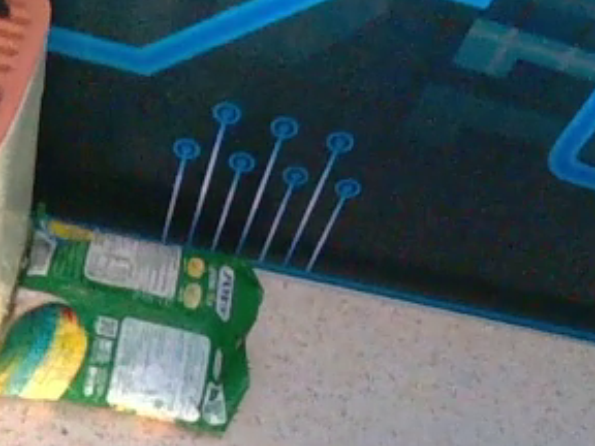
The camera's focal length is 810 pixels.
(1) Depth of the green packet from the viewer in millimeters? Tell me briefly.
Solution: The green packet appears at a camera distance of 501 mm.
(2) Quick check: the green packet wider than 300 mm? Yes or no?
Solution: No.
